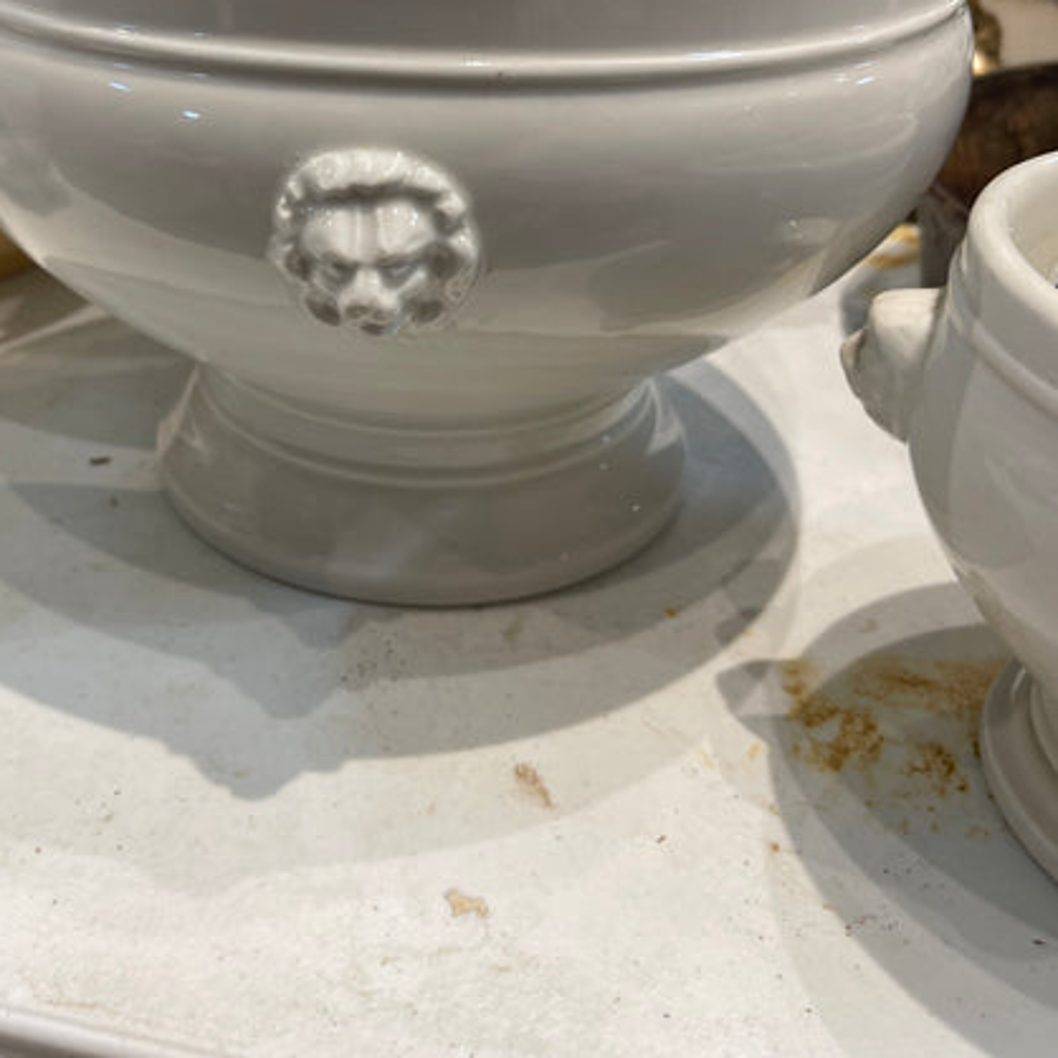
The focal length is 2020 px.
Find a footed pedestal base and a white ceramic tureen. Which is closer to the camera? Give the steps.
Footed pedestal base: pixel (418, 492), depth ≈ 55.8 cm
White ceramic tureen: pixel (439, 132), depth ≈ 44.0 cm
Depths: 44.0 < 55.8
Closer: white ceramic tureen
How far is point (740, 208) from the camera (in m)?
0.462
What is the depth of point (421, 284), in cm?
43.9
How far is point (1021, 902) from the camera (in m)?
0.474
